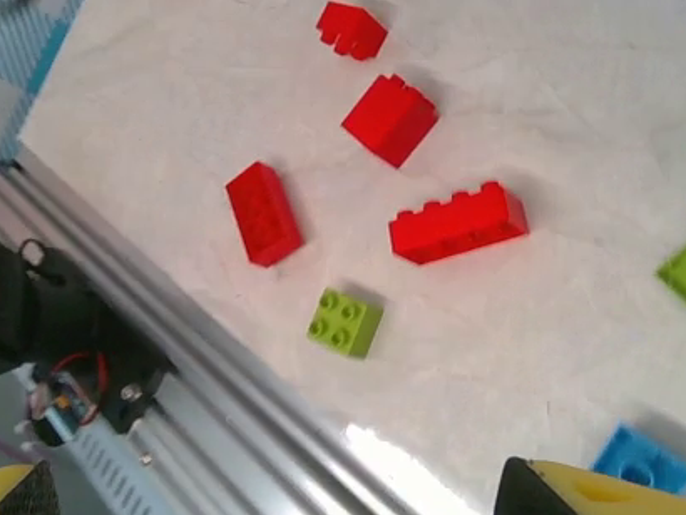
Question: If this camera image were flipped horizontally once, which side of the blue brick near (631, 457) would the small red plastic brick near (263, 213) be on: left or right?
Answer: right

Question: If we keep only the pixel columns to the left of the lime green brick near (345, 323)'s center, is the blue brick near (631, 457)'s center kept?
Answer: no

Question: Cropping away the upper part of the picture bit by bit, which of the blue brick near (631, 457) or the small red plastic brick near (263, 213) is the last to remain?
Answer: the blue brick

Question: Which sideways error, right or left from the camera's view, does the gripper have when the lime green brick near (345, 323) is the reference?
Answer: left

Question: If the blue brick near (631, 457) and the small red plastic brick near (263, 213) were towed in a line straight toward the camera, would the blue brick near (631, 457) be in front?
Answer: yes

